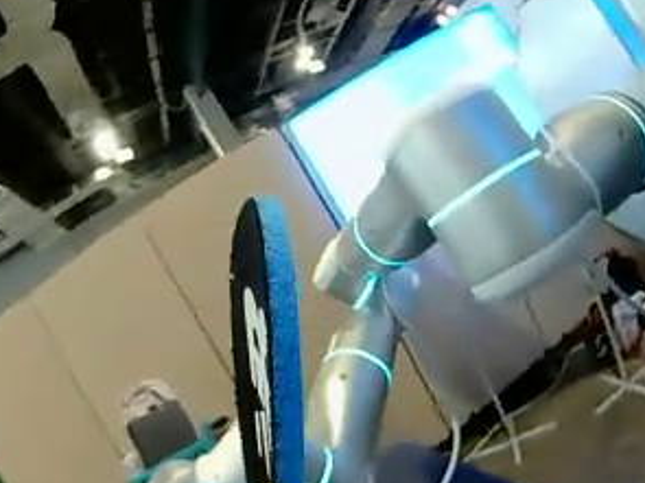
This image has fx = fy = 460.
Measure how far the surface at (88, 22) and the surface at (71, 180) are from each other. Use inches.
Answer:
roughly 128.1 in
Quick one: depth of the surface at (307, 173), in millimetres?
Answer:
roughly 2151 mm
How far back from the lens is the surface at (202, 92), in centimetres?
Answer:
roughly 730.0 cm
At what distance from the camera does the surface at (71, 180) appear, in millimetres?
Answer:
roughly 7237 mm
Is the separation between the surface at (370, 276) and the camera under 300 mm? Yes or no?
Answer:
no
